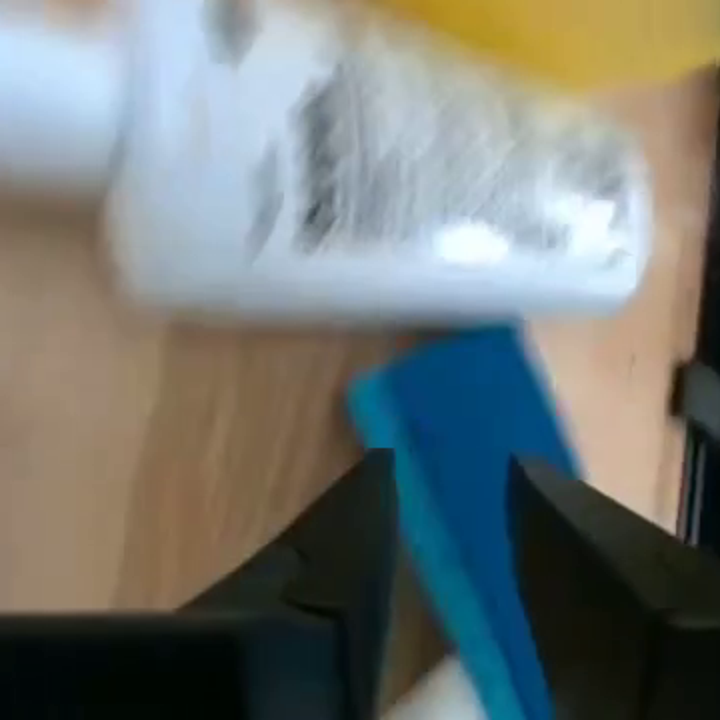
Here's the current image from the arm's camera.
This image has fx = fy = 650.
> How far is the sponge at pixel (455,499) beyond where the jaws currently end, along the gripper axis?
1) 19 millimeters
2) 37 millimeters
2
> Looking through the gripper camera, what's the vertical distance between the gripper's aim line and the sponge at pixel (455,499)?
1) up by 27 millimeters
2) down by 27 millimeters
2
